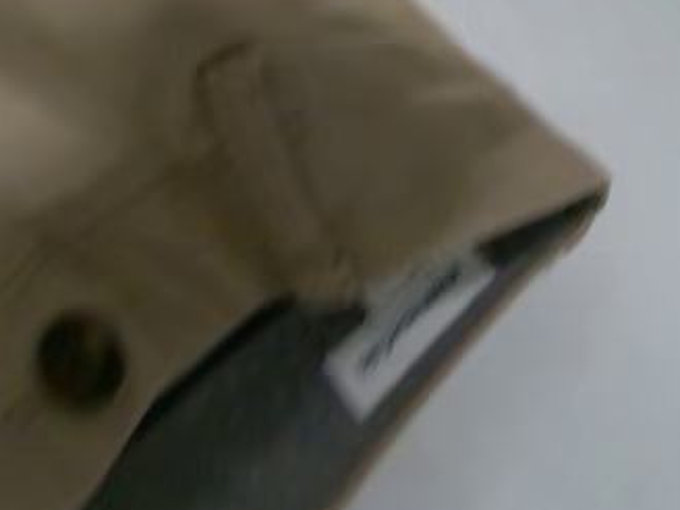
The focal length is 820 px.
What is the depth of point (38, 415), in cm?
16.2
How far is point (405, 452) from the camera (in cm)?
20.6
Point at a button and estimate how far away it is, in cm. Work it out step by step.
Position in the image: (83, 357)
Edges: (36, 361), (125, 361)
Size in the image = 125 - 36 = 89 px
True size ≈ 1.8 cm
Depth = focal length · true size / size in the image = 820 · 1.8 / 89 = 16.6 cm
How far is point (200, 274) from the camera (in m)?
0.19
